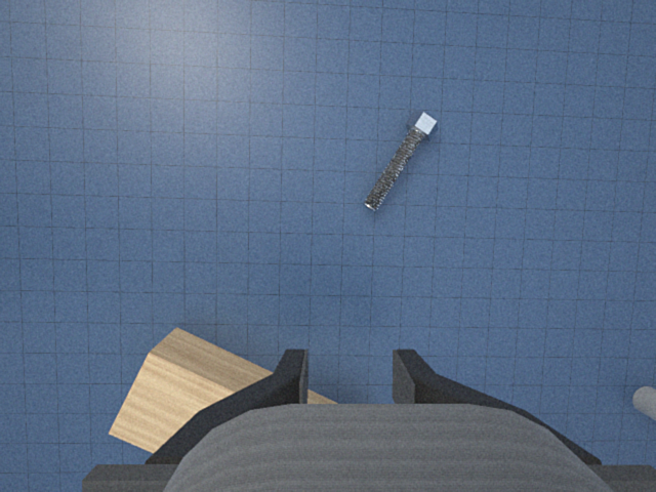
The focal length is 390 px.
Prompt: Depth to the bolt at column 416, row 132, please. Report lengths in centimetres. Roughly is fine.
Response: 18 centimeters

Prompt: Straight-line distance, the bolt at column 416, row 132 to the spot at column 64, row 309? Report lengths in centimetres. Roughly is fine.
Response: 19 centimeters

Prompt: Find the distance between the spot at column 64, row 309 and the camera. Report lengths in centimetres. Roughly is fine.
Response: 19 centimeters

Prompt: How far back from the lens is the spot at column 564, row 66? Report lengths in centimetres. Roughly is fine.
Response: 19 centimeters

Prompt: Distance, the spot at column 645, row 183 to the spot at column 242, row 302? Report lengths in centimetres. Roughly is fine.
Response: 21 centimeters

Prompt: Q: distance between the spot at column 36, row 171 and the spot at column 41, row 444? Report lengths in centimetres. Roughly is fine.
Response: 13 centimeters

Prompt: What depth does the camera see the spot at column 41, row 444 at? Report lengths in centimetres. Roughly is fine.
Response: 19 centimeters

Prompt: What's the camera's distance to the spot at column 242, row 302? Report lengths in centimetres. Roughly is fine.
Response: 19 centimeters

